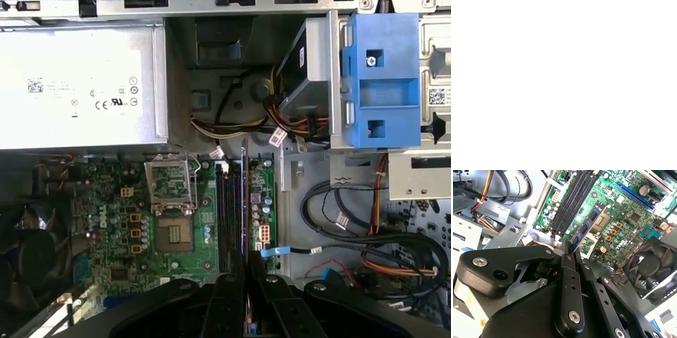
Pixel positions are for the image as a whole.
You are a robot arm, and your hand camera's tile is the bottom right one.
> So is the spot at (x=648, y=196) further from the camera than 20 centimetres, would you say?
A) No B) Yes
B)
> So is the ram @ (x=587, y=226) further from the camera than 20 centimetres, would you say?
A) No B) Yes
A)
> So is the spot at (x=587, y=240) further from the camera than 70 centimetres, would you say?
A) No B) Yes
A)
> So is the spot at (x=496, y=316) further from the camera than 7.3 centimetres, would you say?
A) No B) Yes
A)
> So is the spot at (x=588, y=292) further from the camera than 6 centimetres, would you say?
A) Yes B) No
A)
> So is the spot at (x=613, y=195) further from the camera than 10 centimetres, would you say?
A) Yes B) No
A)
